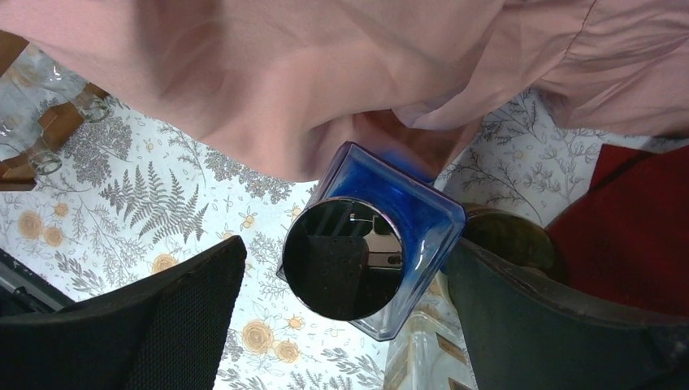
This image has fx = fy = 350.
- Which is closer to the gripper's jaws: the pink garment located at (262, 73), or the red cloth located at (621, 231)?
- The pink garment
